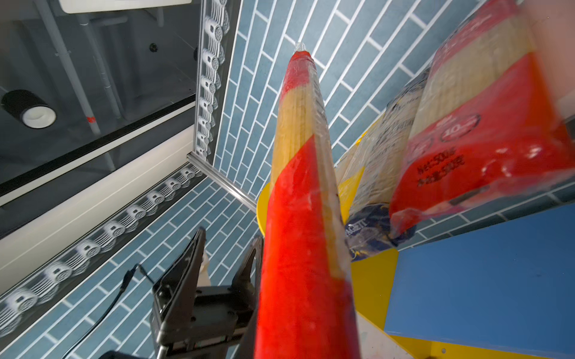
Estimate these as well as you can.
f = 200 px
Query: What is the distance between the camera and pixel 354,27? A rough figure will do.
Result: 412mm
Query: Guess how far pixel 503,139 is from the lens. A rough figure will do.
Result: 95mm
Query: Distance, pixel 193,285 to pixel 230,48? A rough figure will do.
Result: 573mm
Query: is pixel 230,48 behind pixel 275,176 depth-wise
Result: yes
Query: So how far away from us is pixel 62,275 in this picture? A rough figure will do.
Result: 575mm
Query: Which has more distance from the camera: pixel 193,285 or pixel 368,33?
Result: pixel 368,33
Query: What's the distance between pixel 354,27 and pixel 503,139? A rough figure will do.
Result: 424mm
